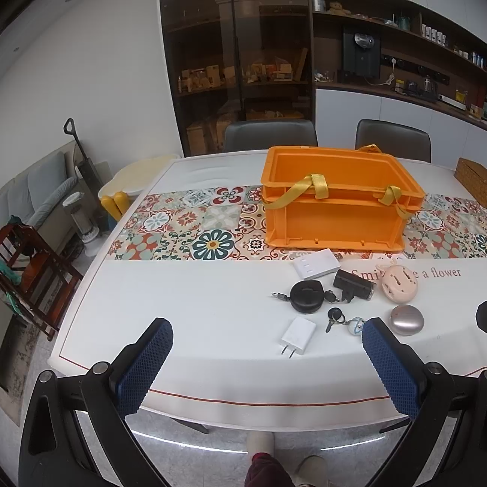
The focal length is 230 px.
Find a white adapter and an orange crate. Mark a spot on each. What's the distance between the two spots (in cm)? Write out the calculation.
White adapter: at (298, 334), depth ≈ 31.1 cm
Orange crate: at (335, 198), depth ≈ 36.7 cm
Offset across the image ≈ 21.9 cm
Depth offset = 36.7 − 31.1 = 5.6 cm
Total distance = √(offset across the image² + depth offset²) = √(21.9² + 5.6²) = 22.6 cm
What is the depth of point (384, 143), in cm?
81.4
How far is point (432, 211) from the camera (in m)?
0.540
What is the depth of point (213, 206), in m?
0.588
